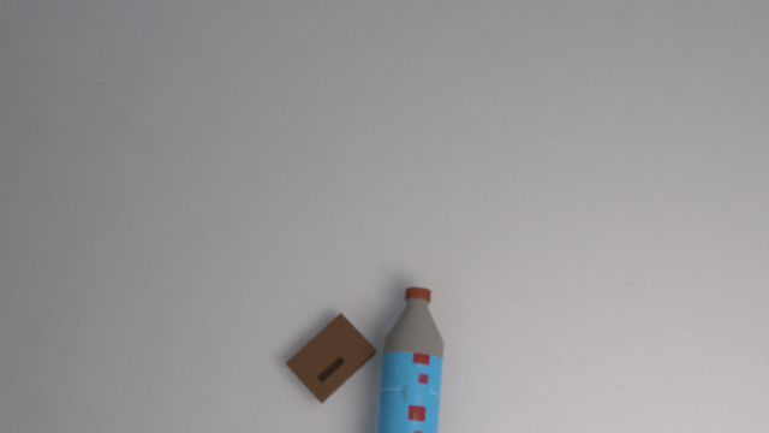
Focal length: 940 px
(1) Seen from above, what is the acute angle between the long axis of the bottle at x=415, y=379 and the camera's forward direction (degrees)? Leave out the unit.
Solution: 10
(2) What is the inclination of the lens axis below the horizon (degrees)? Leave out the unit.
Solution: 71
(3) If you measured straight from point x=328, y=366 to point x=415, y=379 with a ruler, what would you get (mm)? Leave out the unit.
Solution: 114
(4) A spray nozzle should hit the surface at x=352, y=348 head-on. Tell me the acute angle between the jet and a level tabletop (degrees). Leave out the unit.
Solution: 90
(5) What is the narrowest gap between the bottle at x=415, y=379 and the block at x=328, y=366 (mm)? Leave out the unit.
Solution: 11
